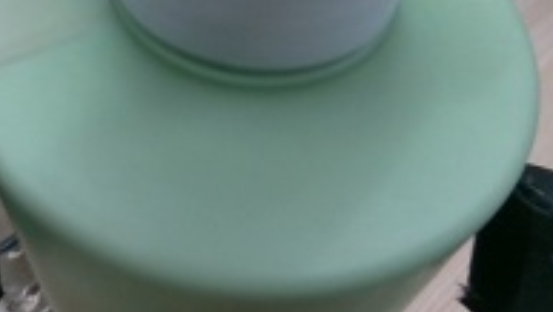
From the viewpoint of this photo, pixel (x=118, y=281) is 6.6 cm away.
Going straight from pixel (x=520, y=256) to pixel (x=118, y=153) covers 5.8 cm.
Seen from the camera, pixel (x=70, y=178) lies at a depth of 6.5 cm.
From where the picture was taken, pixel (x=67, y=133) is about 6.7 cm away.
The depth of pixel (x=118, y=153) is 6.6 cm.
